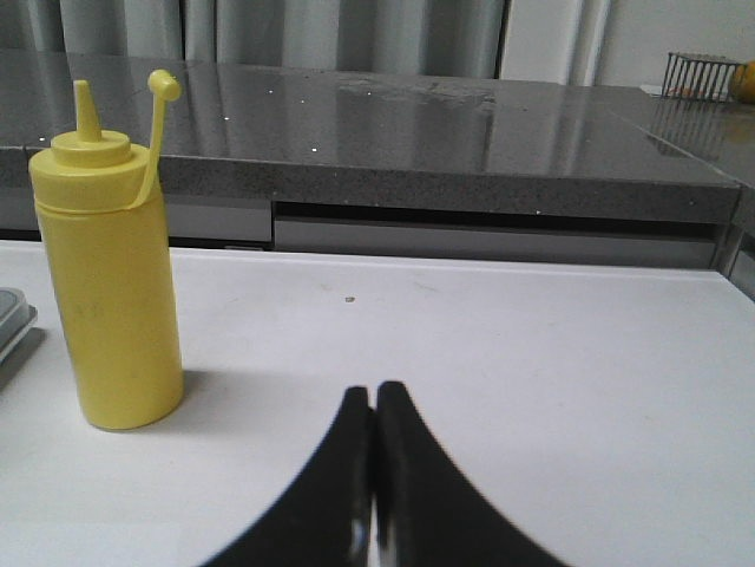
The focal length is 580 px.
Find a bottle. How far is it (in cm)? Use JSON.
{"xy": [98, 194], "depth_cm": 29.3}
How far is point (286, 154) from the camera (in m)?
0.58
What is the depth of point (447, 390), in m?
0.41
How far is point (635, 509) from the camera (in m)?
0.33
